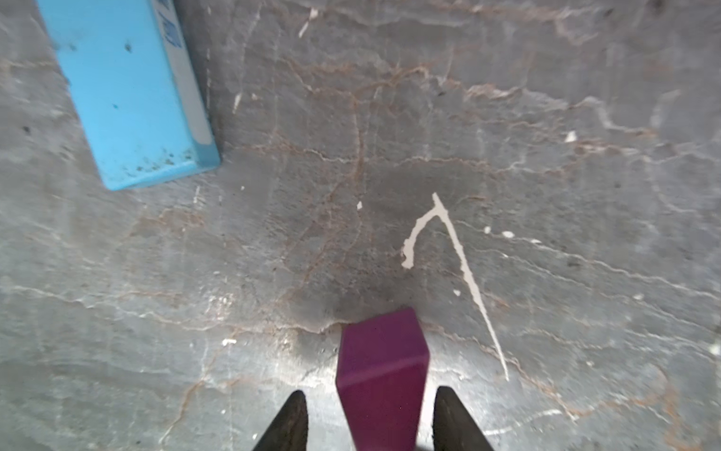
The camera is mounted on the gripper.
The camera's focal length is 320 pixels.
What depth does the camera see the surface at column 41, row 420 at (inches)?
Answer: Around 4.7in
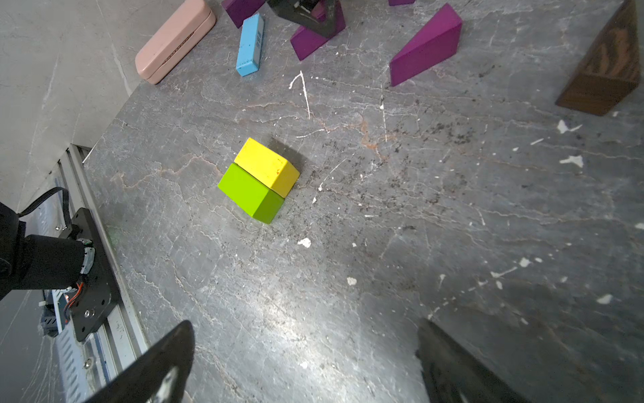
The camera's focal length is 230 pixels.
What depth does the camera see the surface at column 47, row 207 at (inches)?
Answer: Around 17.1in
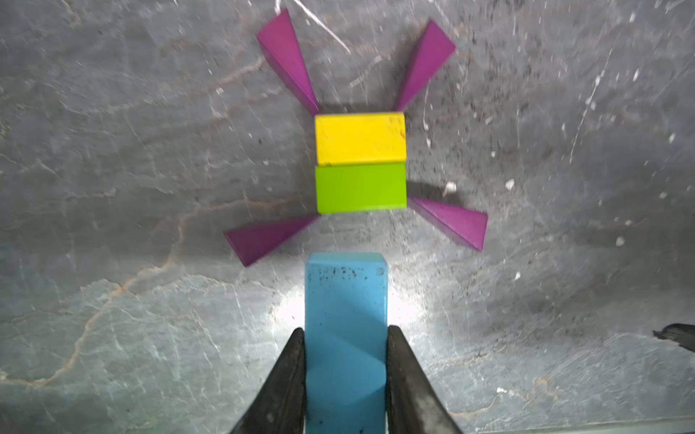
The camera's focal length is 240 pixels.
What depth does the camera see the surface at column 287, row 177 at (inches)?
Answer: Around 7.2in
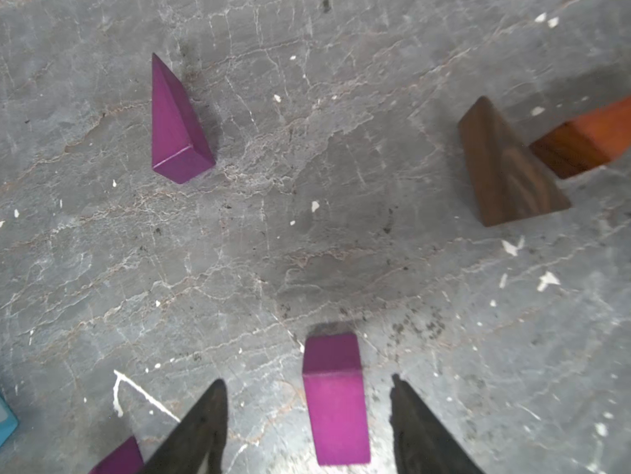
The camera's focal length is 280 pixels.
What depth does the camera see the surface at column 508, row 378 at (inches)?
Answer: Around 6.0in
